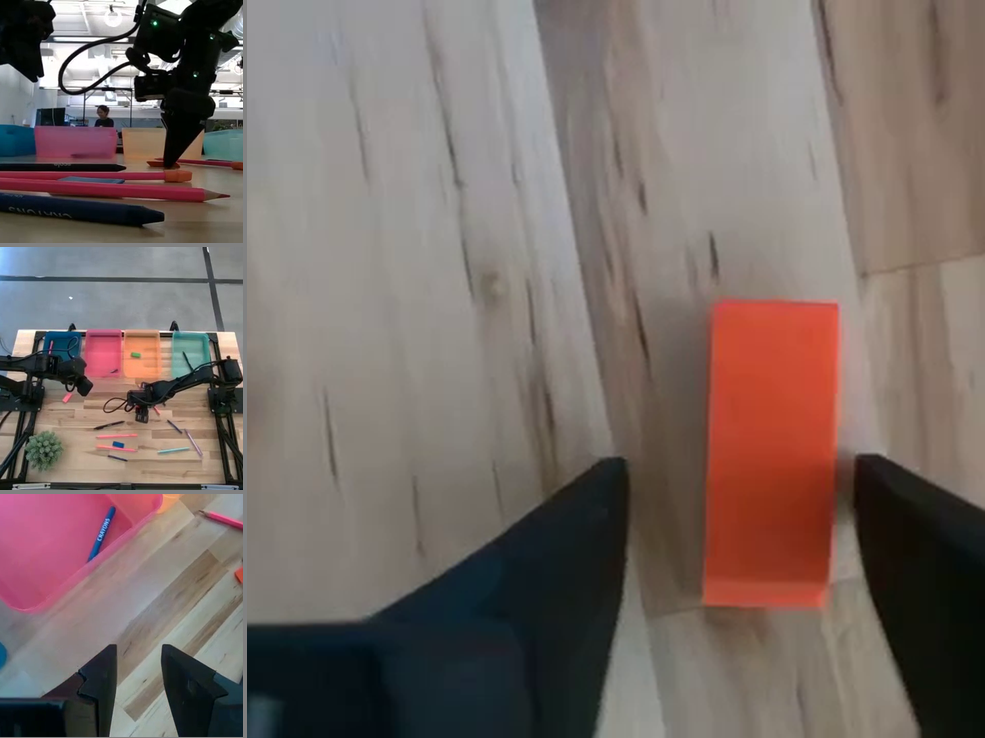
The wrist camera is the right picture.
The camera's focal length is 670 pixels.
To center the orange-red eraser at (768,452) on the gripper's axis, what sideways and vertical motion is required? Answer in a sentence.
Move 0.1 cm to the right and 1.4 cm up.
